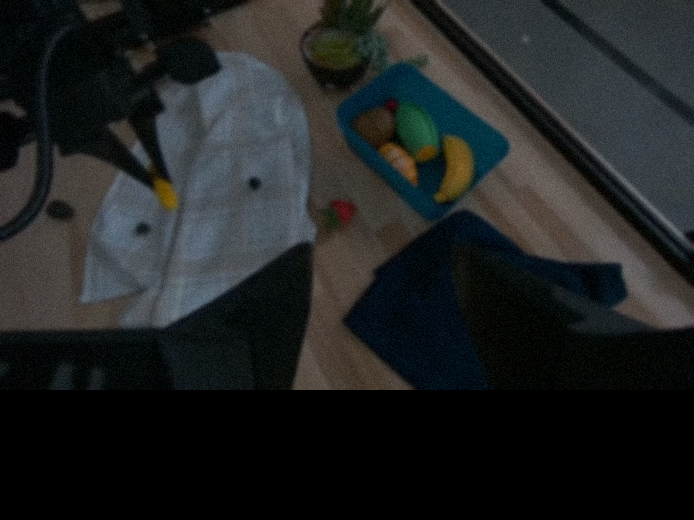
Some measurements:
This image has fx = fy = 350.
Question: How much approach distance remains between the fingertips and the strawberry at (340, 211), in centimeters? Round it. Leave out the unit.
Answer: 29

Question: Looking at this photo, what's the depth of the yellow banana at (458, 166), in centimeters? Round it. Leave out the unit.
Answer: 44

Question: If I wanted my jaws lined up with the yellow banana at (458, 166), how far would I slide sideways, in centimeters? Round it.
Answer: 12 right

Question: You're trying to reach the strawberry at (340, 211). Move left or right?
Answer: left

